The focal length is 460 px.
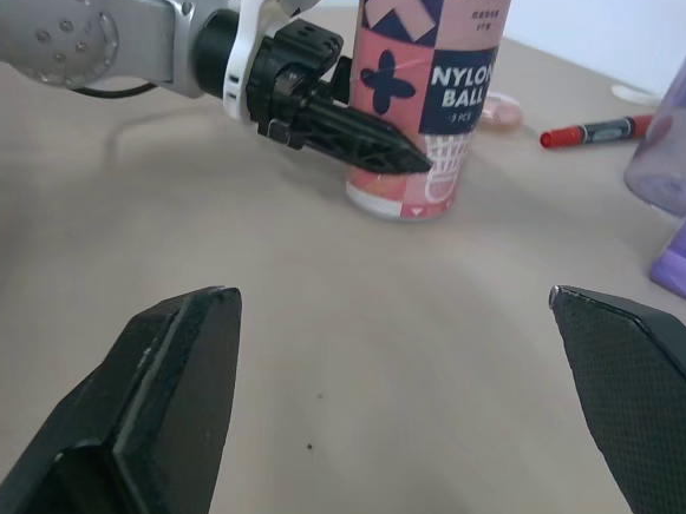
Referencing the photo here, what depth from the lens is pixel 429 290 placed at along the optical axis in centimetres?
22.1

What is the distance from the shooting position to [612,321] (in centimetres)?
7.9

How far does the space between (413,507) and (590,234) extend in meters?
0.208

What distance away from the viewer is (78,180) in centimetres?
26.6

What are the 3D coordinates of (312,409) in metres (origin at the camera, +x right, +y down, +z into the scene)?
(-0.011, 0.054, 0.164)

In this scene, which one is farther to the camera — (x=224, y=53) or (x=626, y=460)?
(x=224, y=53)

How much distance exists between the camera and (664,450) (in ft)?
0.215

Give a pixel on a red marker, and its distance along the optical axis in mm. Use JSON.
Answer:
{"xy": [592, 131], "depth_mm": 371}

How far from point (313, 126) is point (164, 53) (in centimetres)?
9.2

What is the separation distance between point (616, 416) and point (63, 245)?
232 millimetres

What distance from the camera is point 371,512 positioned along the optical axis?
0.137 meters

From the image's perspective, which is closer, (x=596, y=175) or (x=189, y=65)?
(x=189, y=65)

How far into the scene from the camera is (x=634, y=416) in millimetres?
72

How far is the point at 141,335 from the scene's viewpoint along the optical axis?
2.76 inches

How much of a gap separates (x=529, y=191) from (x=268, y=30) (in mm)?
193

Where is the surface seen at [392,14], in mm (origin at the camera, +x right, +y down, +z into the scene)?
(22, -108, 206)

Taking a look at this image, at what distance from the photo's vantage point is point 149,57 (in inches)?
9.83

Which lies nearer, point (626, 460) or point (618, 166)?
point (626, 460)
